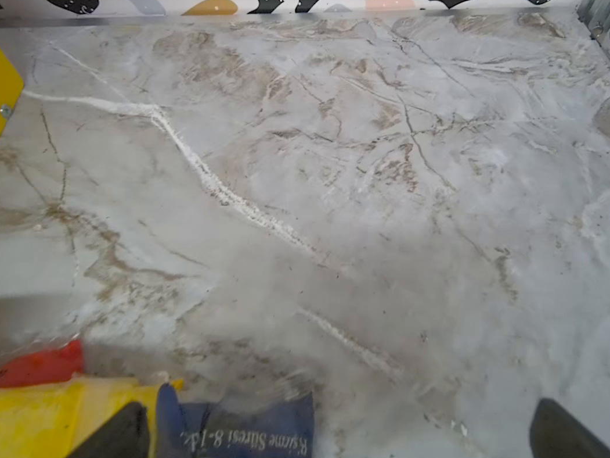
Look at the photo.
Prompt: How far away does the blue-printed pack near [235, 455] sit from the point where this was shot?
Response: The blue-printed pack near [235, 455] sits 17 cm from the camera.

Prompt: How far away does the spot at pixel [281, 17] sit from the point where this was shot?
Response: The spot at pixel [281, 17] sits 39 cm from the camera.

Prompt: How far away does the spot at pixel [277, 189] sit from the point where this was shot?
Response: The spot at pixel [277, 189] sits 28 cm from the camera.

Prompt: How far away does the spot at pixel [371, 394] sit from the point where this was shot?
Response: The spot at pixel [371, 394] sits 21 cm from the camera.

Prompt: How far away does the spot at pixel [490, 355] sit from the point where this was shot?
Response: The spot at pixel [490, 355] sits 22 cm from the camera.

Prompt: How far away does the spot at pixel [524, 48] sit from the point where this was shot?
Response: The spot at pixel [524, 48] sits 34 cm from the camera.

